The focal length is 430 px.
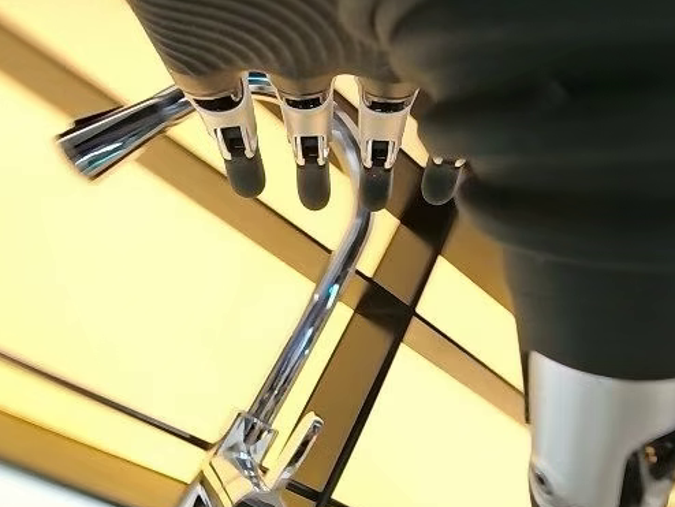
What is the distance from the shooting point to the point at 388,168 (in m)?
0.186

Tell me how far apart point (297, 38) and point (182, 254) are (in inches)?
22.18

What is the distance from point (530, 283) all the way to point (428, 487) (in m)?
0.863

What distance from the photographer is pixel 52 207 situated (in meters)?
0.544

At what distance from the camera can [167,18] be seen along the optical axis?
83mm

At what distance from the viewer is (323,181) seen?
0.203 meters

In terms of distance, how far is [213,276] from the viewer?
2.029 ft

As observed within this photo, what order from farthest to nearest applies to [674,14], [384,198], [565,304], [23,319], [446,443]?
1. [446,443]
2. [23,319]
3. [384,198]
4. [565,304]
5. [674,14]

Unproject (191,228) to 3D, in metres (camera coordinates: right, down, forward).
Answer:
(-0.205, -0.034, 0.607)

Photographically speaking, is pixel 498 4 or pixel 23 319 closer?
pixel 498 4

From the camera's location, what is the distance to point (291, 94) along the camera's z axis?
14.3cm

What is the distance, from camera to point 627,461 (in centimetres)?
7.8

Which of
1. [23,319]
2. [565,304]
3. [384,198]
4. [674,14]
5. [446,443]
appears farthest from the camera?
[446,443]

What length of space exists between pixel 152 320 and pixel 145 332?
1.9 centimetres

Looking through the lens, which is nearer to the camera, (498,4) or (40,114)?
(498,4)

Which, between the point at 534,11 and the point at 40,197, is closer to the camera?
the point at 534,11

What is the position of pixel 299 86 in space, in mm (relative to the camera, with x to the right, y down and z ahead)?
(-9, -39, 106)

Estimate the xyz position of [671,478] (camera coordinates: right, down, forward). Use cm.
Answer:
(6.5, 4.4, 8.0)

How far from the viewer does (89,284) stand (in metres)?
0.558

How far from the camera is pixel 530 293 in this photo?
6.8 centimetres

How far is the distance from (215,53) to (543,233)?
2.81 inches

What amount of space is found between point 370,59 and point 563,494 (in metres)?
0.095

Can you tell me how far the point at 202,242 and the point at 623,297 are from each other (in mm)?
600
